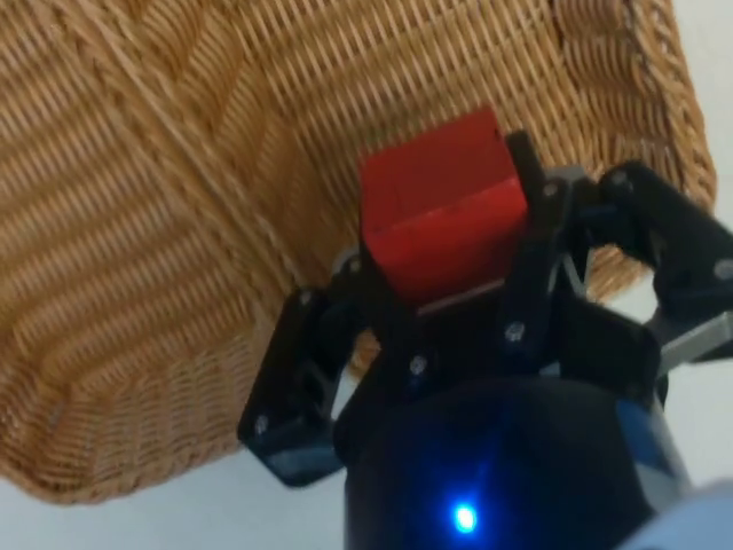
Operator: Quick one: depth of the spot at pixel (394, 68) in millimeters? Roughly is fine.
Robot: 322
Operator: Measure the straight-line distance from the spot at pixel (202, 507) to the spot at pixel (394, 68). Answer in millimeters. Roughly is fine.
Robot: 351
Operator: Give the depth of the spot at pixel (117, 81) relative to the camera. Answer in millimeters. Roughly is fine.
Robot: 265
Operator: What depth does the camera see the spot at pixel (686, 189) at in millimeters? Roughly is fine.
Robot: 325
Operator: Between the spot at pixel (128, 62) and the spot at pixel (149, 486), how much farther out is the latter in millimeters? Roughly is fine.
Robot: 141
